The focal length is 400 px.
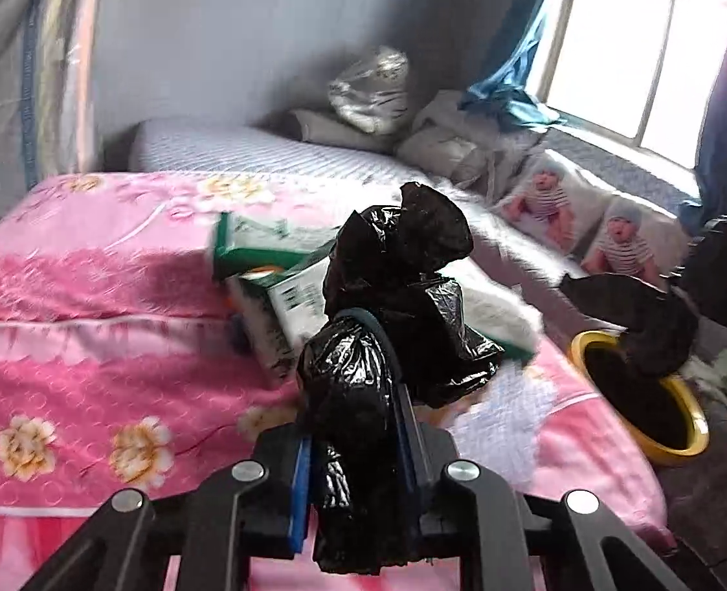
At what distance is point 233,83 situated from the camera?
177.4 cm

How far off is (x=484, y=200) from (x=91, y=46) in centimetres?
178.4

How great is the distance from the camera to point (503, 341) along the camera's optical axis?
1.139 ft

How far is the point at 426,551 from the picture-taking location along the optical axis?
0.206 ft

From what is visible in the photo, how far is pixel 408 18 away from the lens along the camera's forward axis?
2.016 meters

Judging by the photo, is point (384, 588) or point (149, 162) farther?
point (149, 162)

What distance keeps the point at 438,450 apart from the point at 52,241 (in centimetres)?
49.3

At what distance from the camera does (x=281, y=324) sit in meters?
0.286

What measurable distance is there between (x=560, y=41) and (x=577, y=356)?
7.675ft

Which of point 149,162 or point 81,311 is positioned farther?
point 149,162

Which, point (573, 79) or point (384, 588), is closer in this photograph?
point (384, 588)

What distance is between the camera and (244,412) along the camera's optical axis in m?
0.258

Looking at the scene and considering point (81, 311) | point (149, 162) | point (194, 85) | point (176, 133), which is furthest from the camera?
point (194, 85)

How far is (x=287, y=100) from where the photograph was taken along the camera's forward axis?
6.475ft

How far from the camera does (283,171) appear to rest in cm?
126.9

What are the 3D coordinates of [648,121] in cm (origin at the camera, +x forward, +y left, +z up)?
(156.2, -151.4, 91.8)

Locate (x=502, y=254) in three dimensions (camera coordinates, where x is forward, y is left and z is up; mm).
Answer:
(1138, -416, 123)

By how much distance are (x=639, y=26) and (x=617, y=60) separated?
11.04 inches

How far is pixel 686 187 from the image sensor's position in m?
1.208

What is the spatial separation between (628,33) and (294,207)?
7.483 ft

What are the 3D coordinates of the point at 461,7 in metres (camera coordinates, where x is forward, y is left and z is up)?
(2.117, -0.668, 1.940)

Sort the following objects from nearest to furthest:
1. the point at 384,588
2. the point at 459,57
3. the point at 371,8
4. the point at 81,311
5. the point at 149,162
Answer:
the point at 384,588 < the point at 81,311 < the point at 149,162 < the point at 371,8 < the point at 459,57

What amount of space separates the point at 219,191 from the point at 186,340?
1.224 ft
